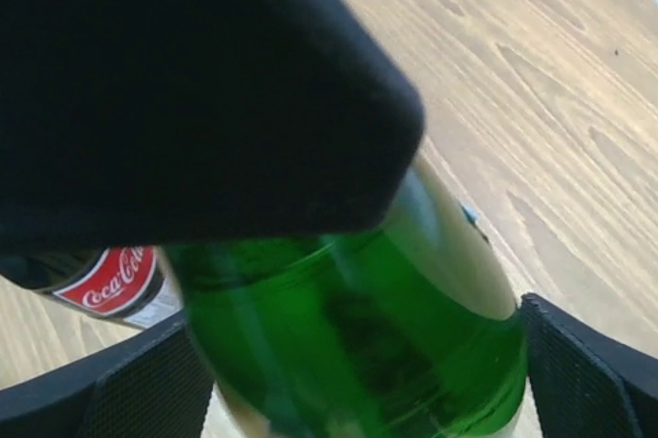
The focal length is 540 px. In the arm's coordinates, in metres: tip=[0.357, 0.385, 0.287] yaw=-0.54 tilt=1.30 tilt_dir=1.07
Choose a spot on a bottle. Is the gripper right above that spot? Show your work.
Bottle: at (118, 285)
Going straight down, the gripper lands at: (428, 415)
Offset right in the image ≈ -0.166 m
Offset up in the image ≈ 0.059 m
Image right, in the arm's axes = (cos(yaw), sin(yaw)) = (cos(-0.54), sin(-0.54)) = (0.858, -0.514)
Image up, in the arm's axes = (-sin(yaw), cos(yaw)) = (0.514, 0.858)
Move = offset right · image right + offset up · image up = -0.166 · (0.858, -0.514) + 0.059 · (0.514, 0.858) = (-0.112, 0.136) m
Goal = tip + move = (0.357, 0.385) + (-0.112, 0.136) = (0.245, 0.521) m
Distance to move = √((-0.112)² + 0.136²) = 0.176 m
Lined up (within 0.02 m)? 0.176 ≥ 0.02, so no
